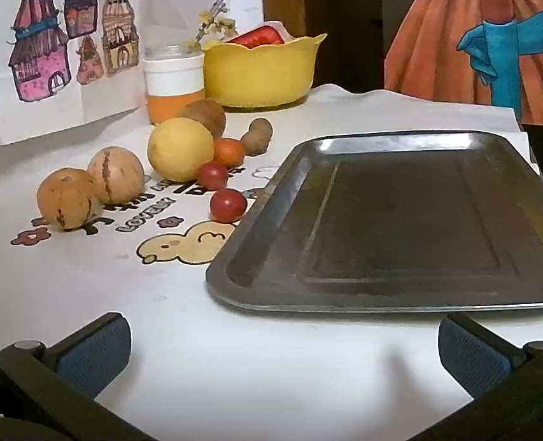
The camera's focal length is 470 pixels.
### Is the spot at pixel 404,23 in front of the spot at pixel 486,399, as seen from the camera?
no

### From the camera's point of view, how much farther is the spot at pixel 199,97 than the spot at pixel 224,141? Use cm.
18.5 centimeters

### What's the depth of the spot at pixel 242,14 in this frame? Use cm.
81.8 centimeters

### does the camera sit more than 50 centimeters from the spot at pixel 465,289
no

### Checking: how far is the spot at pixel 224,141 from the spot at pixel 465,289? Use cm.
28.2 centimeters

### How far does the spot at pixel 302,167 lie from the point of view of this shot? Use cm.
42.2 centimeters

### how far the spot at pixel 302,167 from the spot at pixel 486,399
Use cm.
36.2 centimeters

